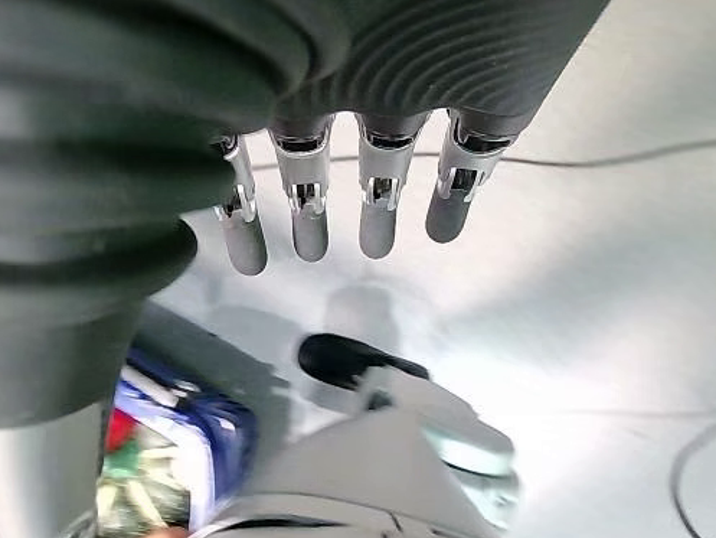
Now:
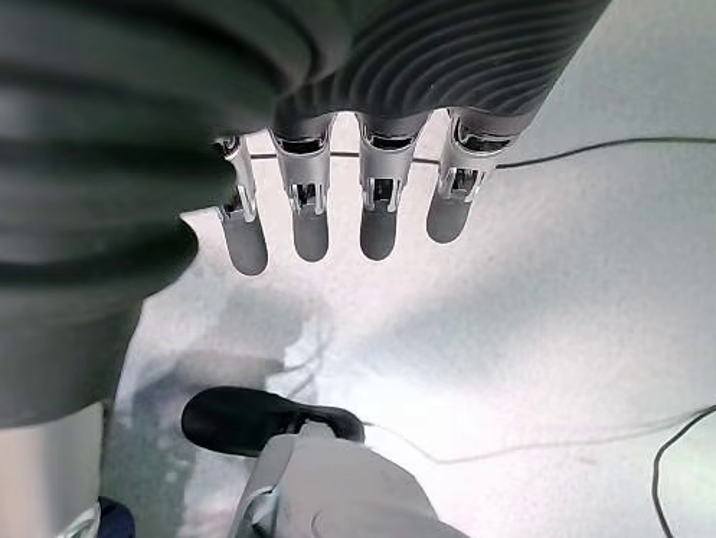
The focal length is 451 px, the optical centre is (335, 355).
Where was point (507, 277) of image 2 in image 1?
[581, 265]
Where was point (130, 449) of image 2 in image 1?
[256, 378]
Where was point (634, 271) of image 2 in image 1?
[712, 266]
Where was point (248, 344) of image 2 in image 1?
[349, 308]
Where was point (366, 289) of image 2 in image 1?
[450, 269]
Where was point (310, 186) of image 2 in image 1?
on the gripper
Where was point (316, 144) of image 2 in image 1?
on the gripper
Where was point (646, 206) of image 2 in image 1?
out of view
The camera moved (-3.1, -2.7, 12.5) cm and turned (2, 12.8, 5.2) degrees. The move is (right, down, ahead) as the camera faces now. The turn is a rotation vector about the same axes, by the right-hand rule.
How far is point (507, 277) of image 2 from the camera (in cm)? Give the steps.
Match in image 1: (581, 265)
Lens distortion: small
Without the rotation = (581, 265) rotated by (-2, -12.8, -5.2) degrees = (454, 273)
Parallax in x = 454 - 507 = -53 px
Pixels from centre = 454 - 335 = 119 px
Depth = (focal length * move right - pixels from centre * move ahead) / parallax = (451 * (-3.1) - 119 * 12.5) / (-53) = (-1398.1 - 1487.5) / (-53) = -2885.6 / (-53) = 54.4 cm
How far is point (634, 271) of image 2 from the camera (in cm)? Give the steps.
Match in image 1: (712, 266)
Lens distortion: small
Without the rotation = (712, 266) rotated by (-2, -12.8, -5.2) degrees = (557, 268)
Parallax in x = 557 - 634 = -77 px
Pixels from centre = 557 - 335 = 222 px
Depth = (focal length * move right - pixels from centre * move ahead) / parallax = (451 * (-3.1) - 222 * 12.5) / (-77) = (-1398.1 - 2775) / (-77) = -4173.1 / (-77) = 54.2 cm
